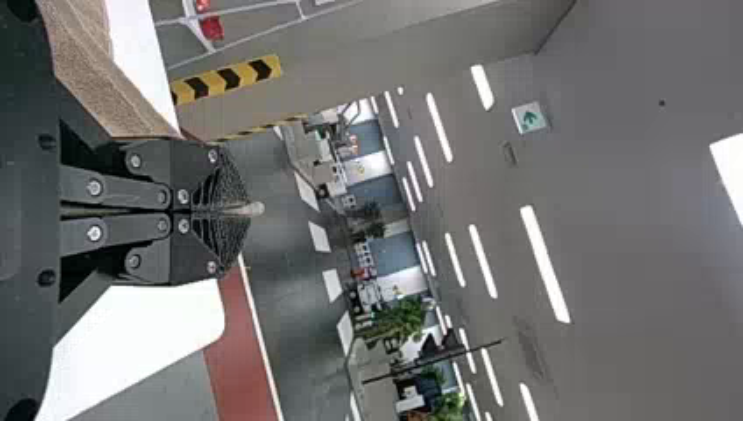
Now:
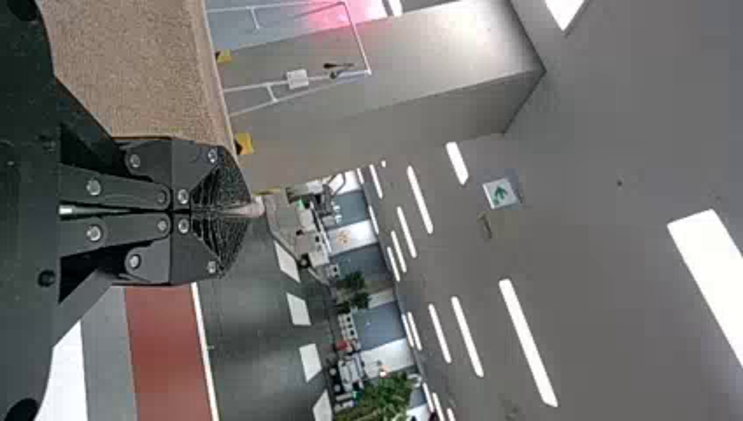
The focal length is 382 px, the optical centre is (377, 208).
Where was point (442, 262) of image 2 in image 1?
[461, 191]
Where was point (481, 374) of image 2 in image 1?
[494, 296]
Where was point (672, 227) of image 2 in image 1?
[714, 147]
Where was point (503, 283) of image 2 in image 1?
[525, 210]
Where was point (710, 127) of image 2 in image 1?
out of view
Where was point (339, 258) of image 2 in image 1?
[354, 189]
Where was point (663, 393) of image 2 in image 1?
[678, 308]
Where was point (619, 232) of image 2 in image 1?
[654, 155]
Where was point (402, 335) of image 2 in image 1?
[416, 263]
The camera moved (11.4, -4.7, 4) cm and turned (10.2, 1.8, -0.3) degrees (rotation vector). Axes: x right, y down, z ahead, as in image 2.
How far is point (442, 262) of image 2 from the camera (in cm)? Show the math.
Match in image 1: (461, 191)
Lens distortion: small
Without the rotation = (461, 191) rotated by (-10.2, -1.8, 0.3) degrees = (449, 260)
Disparity in x = 449 − 442 = 7 px, too small to triangulate
Depth by eye ≈ 646.7 cm
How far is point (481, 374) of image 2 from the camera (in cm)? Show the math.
Match in image 1: (494, 296)
Lens distortion: small
Without the rotation = (494, 296) rotated by (-10.2, -1.8, 0.3) degrees = (487, 371)
Disparity in x = 487 − 481 = 6 px, too small to triangulate
Depth by eye ≈ 593.5 cm
